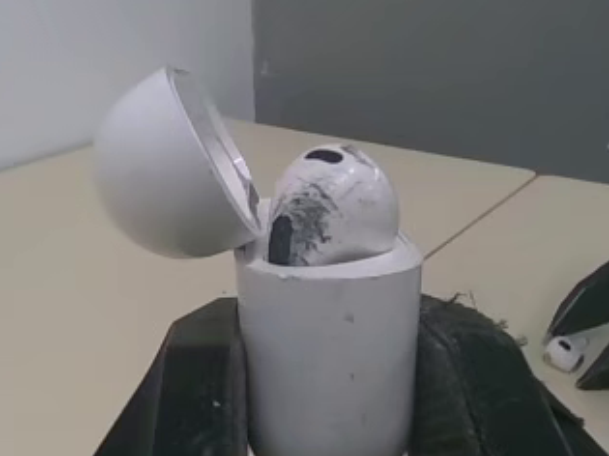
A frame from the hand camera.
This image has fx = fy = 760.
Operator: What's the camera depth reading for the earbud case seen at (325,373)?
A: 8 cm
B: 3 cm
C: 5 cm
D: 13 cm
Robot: A
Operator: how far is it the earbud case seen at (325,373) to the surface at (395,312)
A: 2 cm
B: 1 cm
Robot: B
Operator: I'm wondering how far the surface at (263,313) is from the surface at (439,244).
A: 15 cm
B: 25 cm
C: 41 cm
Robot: C
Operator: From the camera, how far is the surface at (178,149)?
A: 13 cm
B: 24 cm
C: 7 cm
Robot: C
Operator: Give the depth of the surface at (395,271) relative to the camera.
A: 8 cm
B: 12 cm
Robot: A
